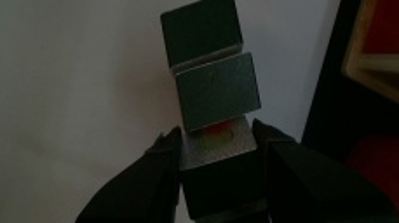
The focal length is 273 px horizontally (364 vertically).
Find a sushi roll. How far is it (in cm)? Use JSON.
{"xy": [213, 84], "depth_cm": 11.3}
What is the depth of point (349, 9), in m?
0.230
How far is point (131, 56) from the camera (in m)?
0.210
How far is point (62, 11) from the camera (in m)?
0.198
